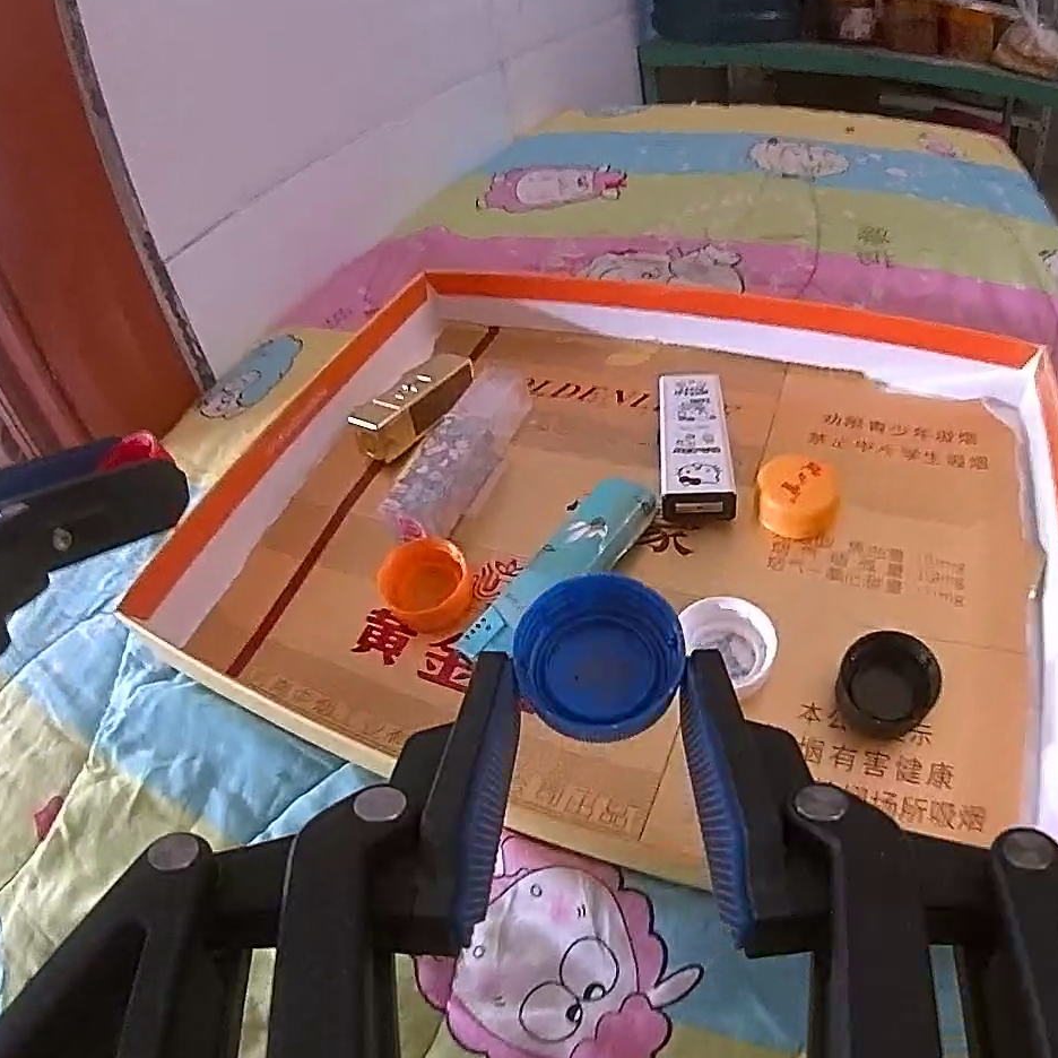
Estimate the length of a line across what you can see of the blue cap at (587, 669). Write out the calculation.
Actual size ≈ 3.1 cm
Edge pixels: (543, 720), (655, 593)
Size in the image = √((655 − 543)² + (720 − 593)²) = 169 px
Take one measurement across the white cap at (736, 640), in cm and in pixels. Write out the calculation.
Actual size ≈ 2.9 cm
Edge pixels: (694, 603), (769, 669)
Size in the image = √((769 − 694)² + (669 − 603)²) = 100 px
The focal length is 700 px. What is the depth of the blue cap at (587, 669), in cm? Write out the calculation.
Distance from the camera = focal length × actual size ÷ size in the image = 700 × 3.1 ÷ 169 = 12.8 cm
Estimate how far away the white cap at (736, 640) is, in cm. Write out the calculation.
Distance from the camera = focal length × actual size ÷ size in the image = 700 × 2.9 ÷ 100 = 20.3 cm
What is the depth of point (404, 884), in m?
0.069
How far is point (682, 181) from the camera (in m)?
0.488
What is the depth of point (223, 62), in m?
0.305
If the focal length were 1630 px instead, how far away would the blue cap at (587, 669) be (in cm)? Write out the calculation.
Distance from the camera = focal length × actual size ÷ size in the image = 1630 × 3.1 ÷ 169 = 29.9 cm
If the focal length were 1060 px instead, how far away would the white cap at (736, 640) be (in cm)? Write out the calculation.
Distance from the camera = focal length × actual size ÷ size in the image = 1060 × 2.9 ÷ 100 = 30.7 cm
